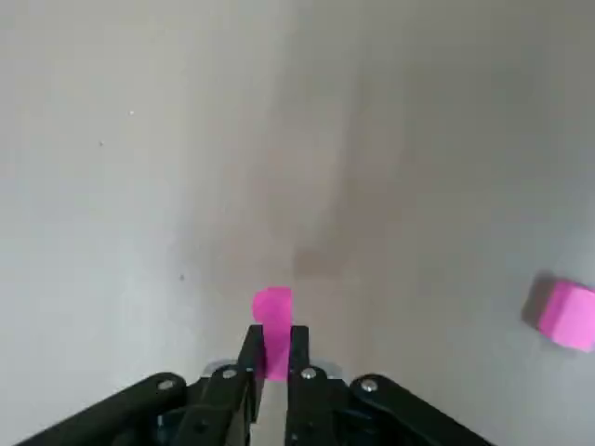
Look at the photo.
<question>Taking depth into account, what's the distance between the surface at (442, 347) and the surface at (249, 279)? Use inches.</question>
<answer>4.7 in</answer>
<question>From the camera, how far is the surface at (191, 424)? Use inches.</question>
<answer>3.1 in</answer>
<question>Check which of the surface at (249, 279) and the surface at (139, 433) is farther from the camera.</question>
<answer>the surface at (249, 279)</answer>
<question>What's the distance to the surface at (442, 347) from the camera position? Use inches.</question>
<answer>8.3 in</answer>
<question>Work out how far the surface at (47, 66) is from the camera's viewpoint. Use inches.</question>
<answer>7.5 in</answer>
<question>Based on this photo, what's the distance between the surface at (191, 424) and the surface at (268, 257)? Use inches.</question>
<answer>5.0 in</answer>
